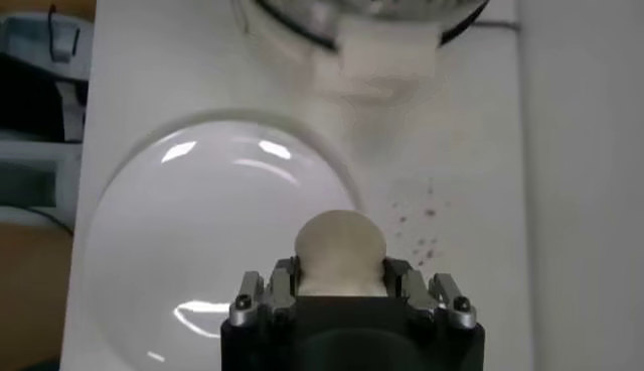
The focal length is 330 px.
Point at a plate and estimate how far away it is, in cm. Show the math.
Position in the image: (182, 252)
Endpoints: (111, 342), (282, 134)
Apparent span = sqrt((282 - 111)^2 + (342 - 134)^2) = 269 px
Physical span: about 31.1 cm
Depth = focal length * physical span / apparent span = 330 * 31.1 / 269 = 38.2 cm
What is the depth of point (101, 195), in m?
0.397
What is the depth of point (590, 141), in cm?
38.4
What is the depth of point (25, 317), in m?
1.018
